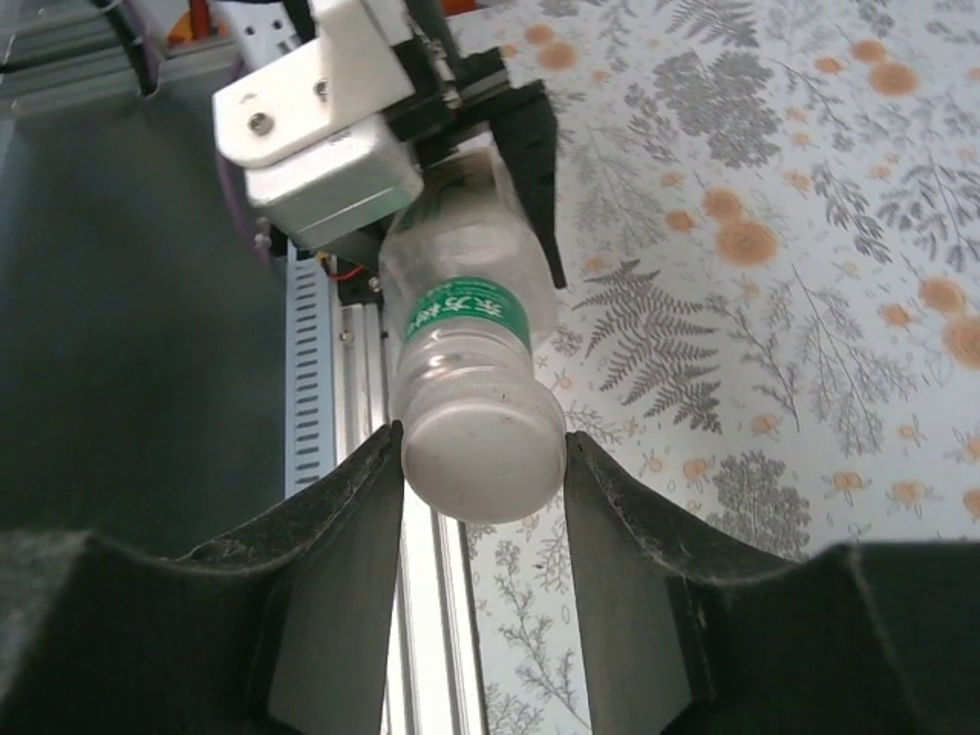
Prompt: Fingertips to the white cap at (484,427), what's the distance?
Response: 16mm

